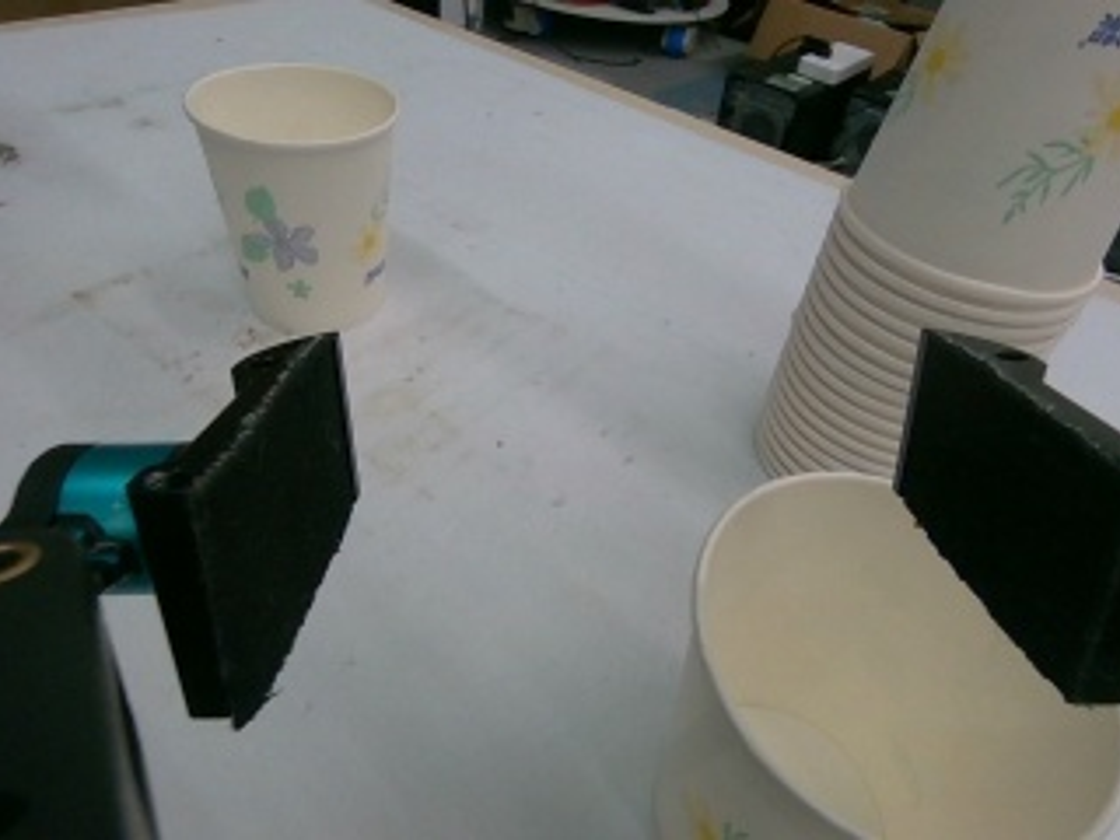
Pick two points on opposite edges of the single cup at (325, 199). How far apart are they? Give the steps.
Physical span ≈ 5.6 cm
Edge pixels: (218, 199), (386, 199)
Span in pixels = 386 − 218 = 168 px
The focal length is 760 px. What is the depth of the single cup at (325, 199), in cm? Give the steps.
Depth = focal length × physical span ÷ span in pixels = 760 × 5.6 ÷ 168 = 25.3 cm
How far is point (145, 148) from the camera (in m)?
0.396
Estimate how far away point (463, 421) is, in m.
0.267
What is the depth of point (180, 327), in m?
0.289
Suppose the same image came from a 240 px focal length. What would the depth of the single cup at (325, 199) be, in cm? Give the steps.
Depth = focal length × physical span ÷ span in pixels = 240 × 5.6 ÷ 168 = 8.0 cm
